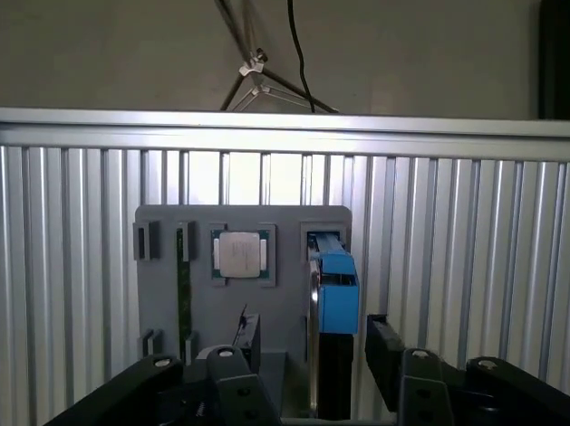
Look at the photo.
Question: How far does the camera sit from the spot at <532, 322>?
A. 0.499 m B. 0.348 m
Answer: B

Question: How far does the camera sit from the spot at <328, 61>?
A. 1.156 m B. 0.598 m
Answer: A

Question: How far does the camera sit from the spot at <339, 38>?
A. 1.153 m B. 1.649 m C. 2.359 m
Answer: A

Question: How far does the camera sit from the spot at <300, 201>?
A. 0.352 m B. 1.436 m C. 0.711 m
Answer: A

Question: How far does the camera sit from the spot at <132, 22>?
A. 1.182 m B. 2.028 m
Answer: A

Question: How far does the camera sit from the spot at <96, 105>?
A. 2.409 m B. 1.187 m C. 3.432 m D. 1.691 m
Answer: B

